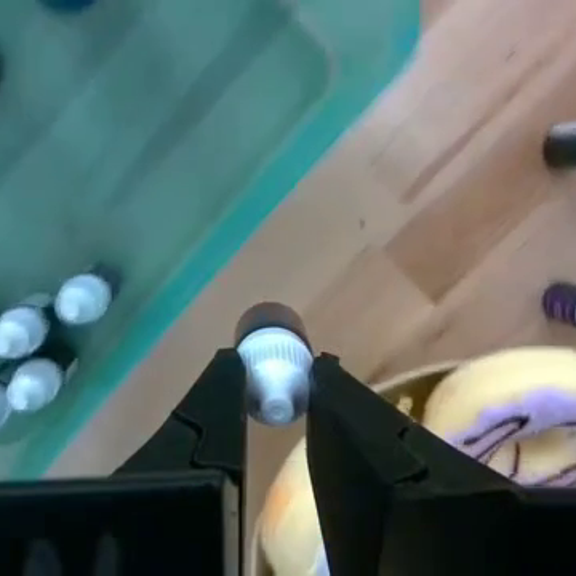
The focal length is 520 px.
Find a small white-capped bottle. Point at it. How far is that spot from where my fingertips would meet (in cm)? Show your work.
Where the fingertips would meet: at (292, 382), depth: about 11.0 cm
Small white-capped bottle: at (18, 335), depth: about 19.2 cm
Forward = object depth - fingertip depth = 19.2 - 11.0 = 8.2 cm
Right of the fingertips: about -9.4 cm
Down from the fingertips: about -0.3 cm
Distance = sqrt(forward^2 + right^2 + down^2) = sqrt(8.2^2 + (-9.4)^2 + (-0.3)^2) = 12.5 cm
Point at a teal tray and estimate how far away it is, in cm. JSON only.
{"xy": [173, 104], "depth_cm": 21.4}
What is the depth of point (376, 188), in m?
0.226
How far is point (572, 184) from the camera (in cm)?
22.9
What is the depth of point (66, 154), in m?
0.217
